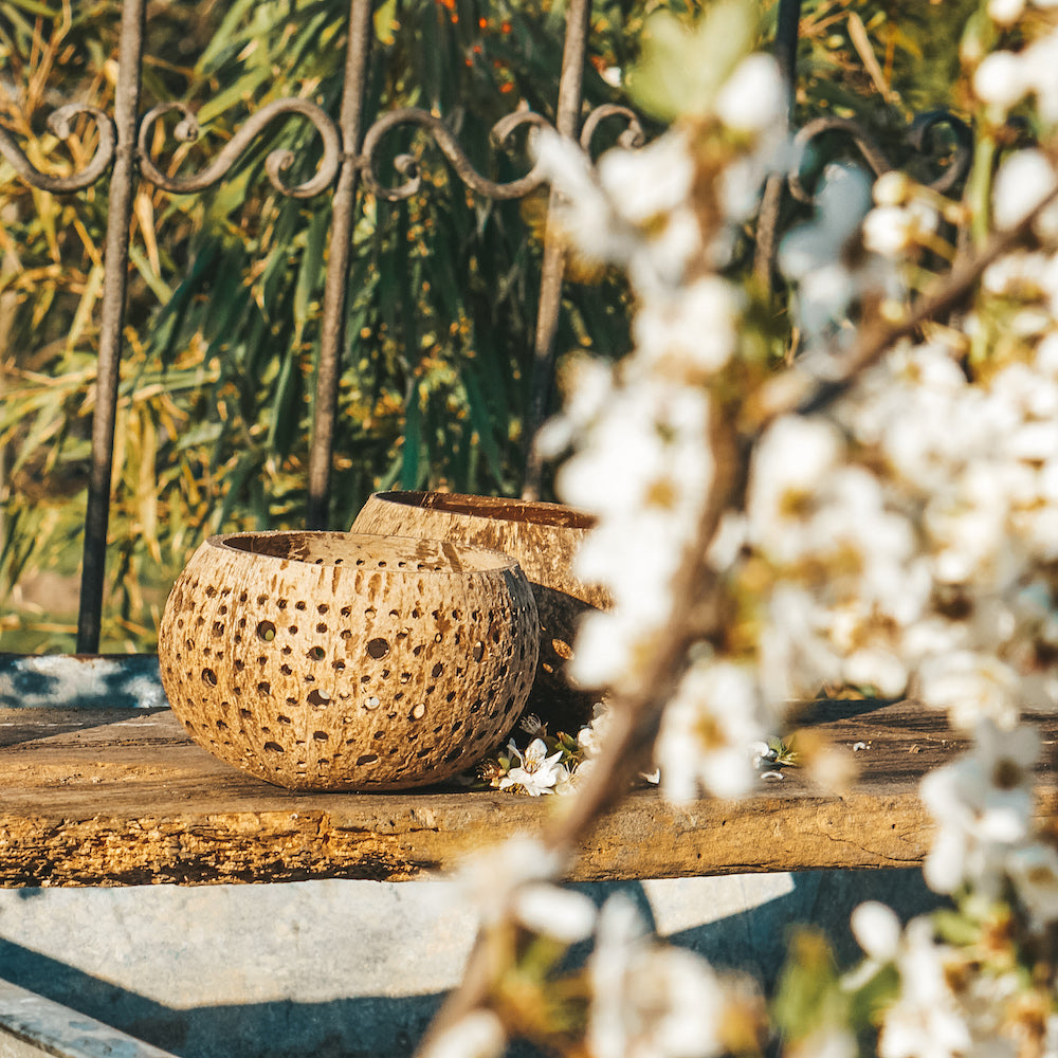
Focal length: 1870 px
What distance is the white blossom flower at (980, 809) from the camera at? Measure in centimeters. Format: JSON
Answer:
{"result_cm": 36.2}
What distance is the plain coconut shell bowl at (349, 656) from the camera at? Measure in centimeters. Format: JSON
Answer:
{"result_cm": 62.1}
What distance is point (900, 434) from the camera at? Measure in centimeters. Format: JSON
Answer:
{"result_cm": 33.5}
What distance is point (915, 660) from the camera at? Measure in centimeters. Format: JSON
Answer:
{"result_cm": 35.7}
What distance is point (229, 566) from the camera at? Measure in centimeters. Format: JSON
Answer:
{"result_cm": 64.5}
